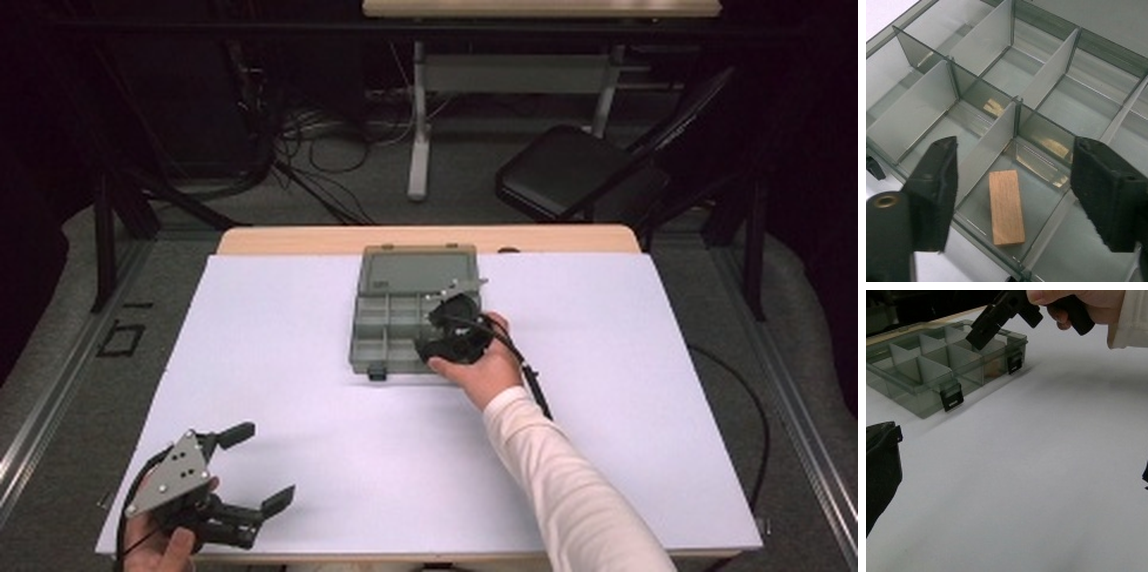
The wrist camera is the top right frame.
Q: Determine the length of the small flat wooden block seen at (1007, 207). Use cm. Number only.
A: 3.5
Q: Give the depth of the small flat wooden block seen at (1007, 207) relative to the camera. Use cm. Number only.
A: 12.5
Q: Hey, how wide's the small flat wooden block seen at (1007, 207)? Use cm. Number only.
A: 1.4
